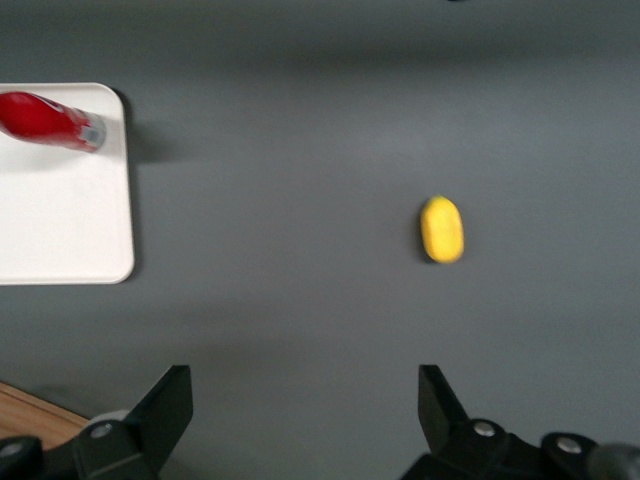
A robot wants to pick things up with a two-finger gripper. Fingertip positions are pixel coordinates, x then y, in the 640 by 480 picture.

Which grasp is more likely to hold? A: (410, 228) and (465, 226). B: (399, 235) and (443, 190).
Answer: A

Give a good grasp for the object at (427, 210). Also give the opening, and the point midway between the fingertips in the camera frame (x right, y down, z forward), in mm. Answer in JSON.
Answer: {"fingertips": [[413, 233], [462, 224]], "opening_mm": 70, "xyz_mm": [157, -16, 534]}

